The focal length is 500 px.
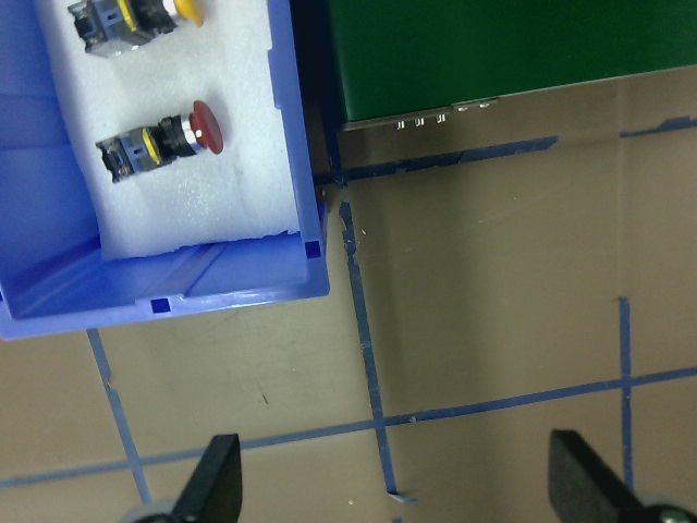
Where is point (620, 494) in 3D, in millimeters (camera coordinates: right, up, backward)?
(59, -51, -110)

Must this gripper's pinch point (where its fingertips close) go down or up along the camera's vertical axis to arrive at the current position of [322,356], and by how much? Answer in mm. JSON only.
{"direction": "down", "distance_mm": 29}

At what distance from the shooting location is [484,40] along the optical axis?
32.9cm

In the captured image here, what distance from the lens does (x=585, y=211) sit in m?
0.439

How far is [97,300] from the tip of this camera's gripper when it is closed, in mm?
240

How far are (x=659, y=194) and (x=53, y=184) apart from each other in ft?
1.590

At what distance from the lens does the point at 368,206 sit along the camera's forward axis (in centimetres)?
43.0

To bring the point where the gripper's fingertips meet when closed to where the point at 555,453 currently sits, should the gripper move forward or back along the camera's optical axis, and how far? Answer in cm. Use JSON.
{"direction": "back", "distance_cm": 2.1}

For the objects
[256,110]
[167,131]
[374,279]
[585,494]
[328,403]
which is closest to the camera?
[585,494]

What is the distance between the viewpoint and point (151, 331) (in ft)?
1.489

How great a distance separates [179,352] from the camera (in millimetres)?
460

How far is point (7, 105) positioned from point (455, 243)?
344mm

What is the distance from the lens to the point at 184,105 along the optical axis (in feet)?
1.223

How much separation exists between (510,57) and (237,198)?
0.717 ft

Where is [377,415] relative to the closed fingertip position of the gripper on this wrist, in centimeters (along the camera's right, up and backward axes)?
(1.2, -8.9, -32.4)

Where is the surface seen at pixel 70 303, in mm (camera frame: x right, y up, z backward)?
(-181, -26, -324)

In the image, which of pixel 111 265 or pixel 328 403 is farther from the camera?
pixel 328 403

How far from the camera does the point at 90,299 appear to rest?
326 millimetres

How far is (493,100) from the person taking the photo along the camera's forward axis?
1.128ft

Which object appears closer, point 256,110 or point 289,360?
point 256,110

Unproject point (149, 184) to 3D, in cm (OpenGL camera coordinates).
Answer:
(-15.4, 6.0, -38.5)

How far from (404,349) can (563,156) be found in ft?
0.713

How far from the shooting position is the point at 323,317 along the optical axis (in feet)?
1.496

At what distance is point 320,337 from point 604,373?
273 mm

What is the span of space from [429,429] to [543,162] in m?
0.269

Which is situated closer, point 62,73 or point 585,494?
point 585,494

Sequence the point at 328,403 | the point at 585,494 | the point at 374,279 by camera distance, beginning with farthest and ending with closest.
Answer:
the point at 328,403 → the point at 374,279 → the point at 585,494
